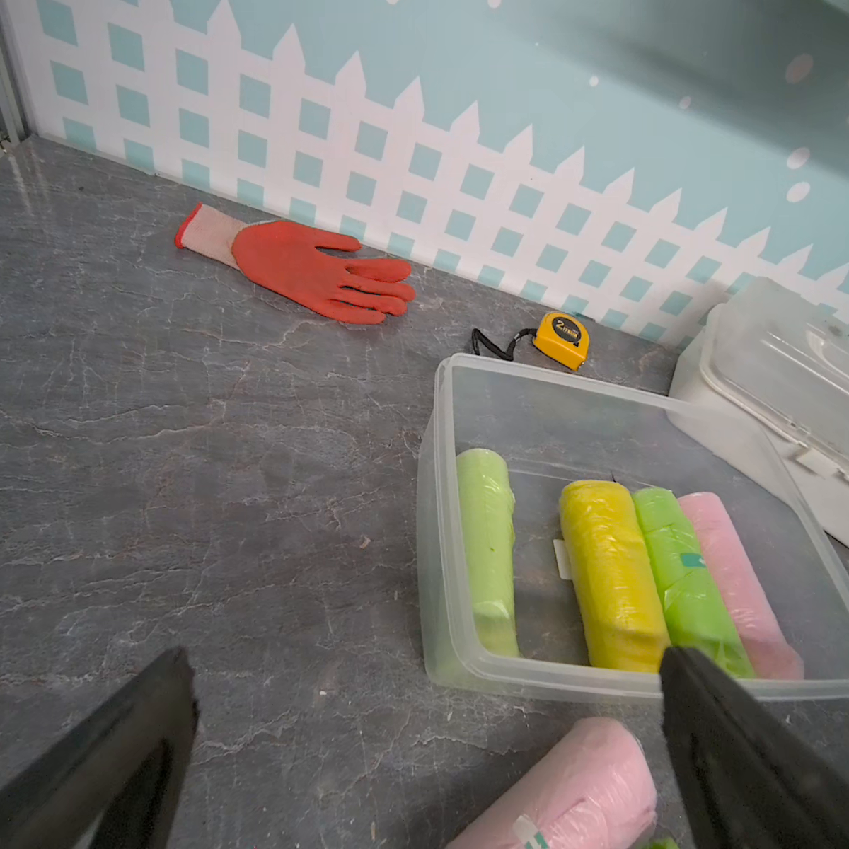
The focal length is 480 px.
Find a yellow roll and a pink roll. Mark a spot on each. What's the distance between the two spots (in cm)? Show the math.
Yellow roll: pixel (601, 532), depth ≈ 33.9 cm
Pink roll: pixel (776, 661), depth ≈ 32.6 cm
Difference in the image plane ≈ 14.0 cm
Depth difference = 33.9 - 32.6 = 1.3 cm
Distance = √(difference in the image plane² + depth difference²) = √(14.0² + 1.3²) = 14.1 cm
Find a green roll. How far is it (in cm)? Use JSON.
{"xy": [700, 623], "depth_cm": 32.3}
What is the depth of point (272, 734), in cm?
25.4
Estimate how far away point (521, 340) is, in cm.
53.1
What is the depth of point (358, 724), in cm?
26.9
